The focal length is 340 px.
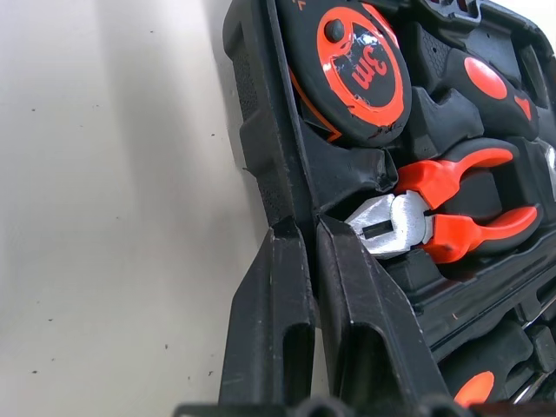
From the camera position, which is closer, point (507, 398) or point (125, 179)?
point (125, 179)

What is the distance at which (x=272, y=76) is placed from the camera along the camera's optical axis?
0.10 meters

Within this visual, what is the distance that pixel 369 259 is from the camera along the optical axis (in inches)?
2.96

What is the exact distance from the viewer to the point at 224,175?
116 mm

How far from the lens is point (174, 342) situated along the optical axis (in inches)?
3.91

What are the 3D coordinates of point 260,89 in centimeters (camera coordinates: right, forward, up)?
(-0.5, 9.8, 3.5)

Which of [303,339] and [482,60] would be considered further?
[482,60]

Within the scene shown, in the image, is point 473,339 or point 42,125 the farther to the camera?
point 473,339

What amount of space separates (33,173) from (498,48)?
0.22 m

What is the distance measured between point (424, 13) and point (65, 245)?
15.8cm

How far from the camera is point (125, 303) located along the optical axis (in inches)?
3.76

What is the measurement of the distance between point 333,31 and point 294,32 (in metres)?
0.01

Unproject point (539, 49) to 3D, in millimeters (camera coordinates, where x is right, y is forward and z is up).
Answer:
(165, 215, 103)

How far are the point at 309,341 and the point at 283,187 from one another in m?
0.05

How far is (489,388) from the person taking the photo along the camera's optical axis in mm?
125

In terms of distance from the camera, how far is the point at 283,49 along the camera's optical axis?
0.10 metres

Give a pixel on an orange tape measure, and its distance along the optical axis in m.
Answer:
(364, 73), 0.109 m

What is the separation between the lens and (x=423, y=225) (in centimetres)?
12.1
